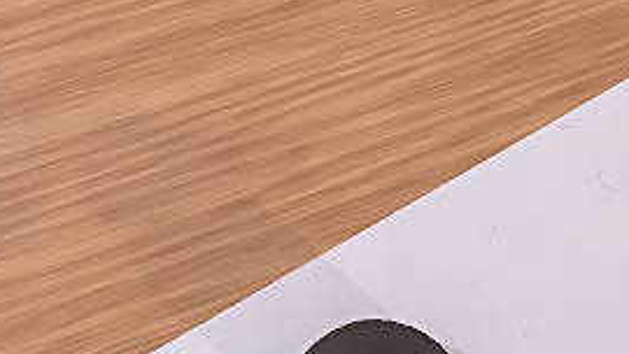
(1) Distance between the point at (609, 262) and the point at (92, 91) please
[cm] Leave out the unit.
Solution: 19.8
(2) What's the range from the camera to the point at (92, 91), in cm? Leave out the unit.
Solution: 27.4
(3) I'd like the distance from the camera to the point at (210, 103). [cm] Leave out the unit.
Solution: 27.1
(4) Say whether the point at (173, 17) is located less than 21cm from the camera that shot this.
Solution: No.
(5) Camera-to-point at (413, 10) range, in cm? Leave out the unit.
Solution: 27.3
